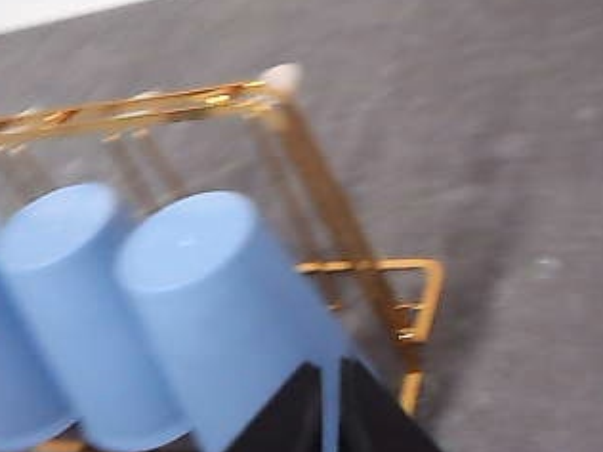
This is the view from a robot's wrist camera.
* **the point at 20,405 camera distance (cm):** 43
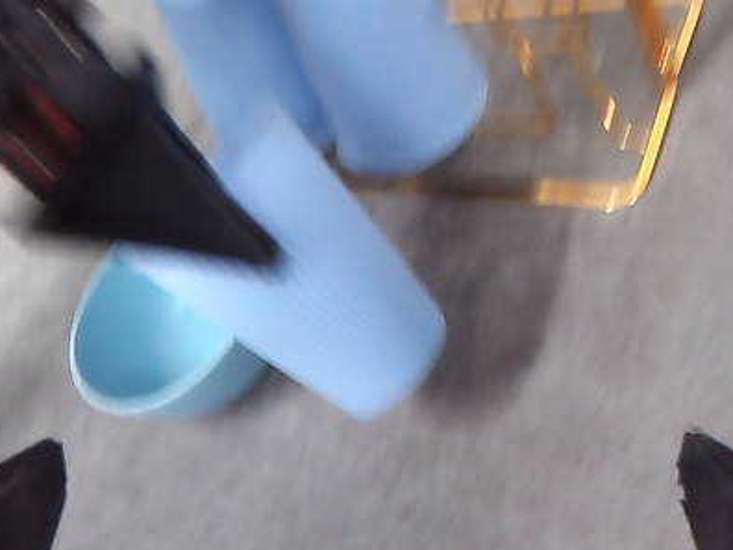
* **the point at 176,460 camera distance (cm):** 43
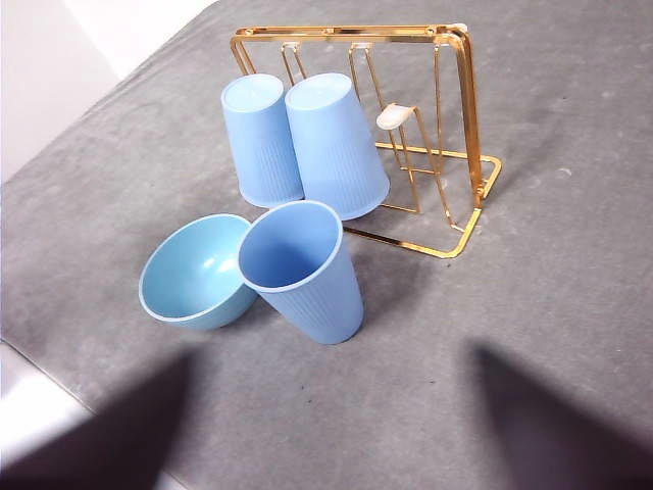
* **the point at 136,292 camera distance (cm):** 51
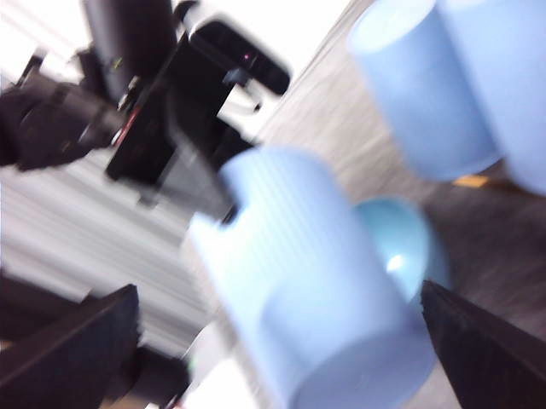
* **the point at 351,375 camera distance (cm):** 12
